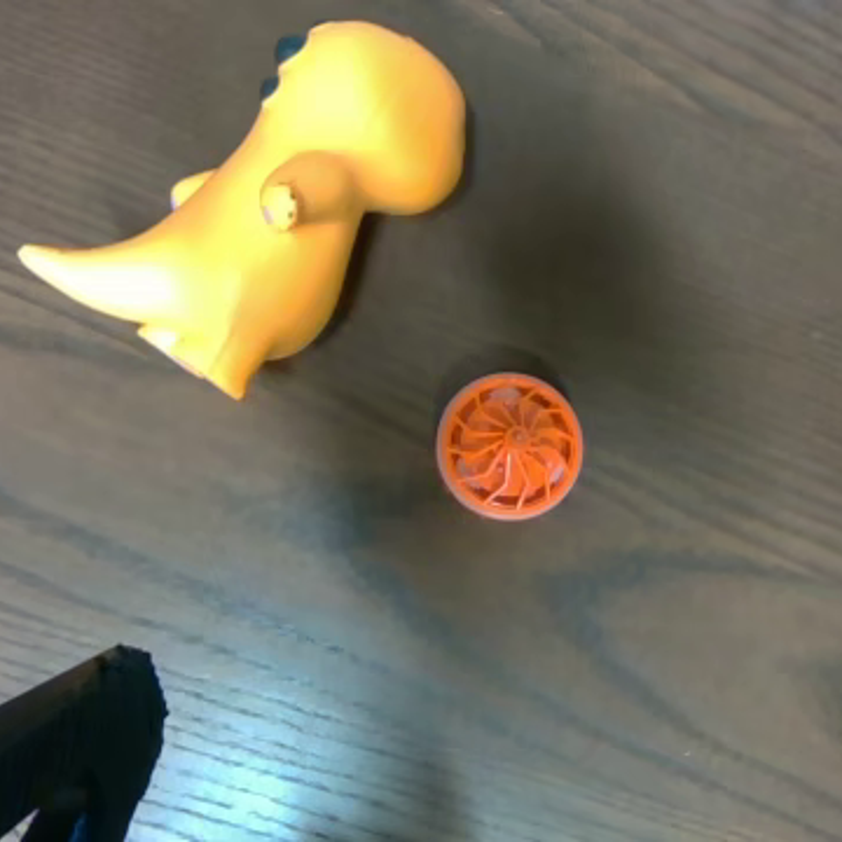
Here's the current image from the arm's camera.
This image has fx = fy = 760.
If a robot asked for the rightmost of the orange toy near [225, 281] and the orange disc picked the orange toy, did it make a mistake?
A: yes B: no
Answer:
A
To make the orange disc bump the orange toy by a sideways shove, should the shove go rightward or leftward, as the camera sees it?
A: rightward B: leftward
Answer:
B
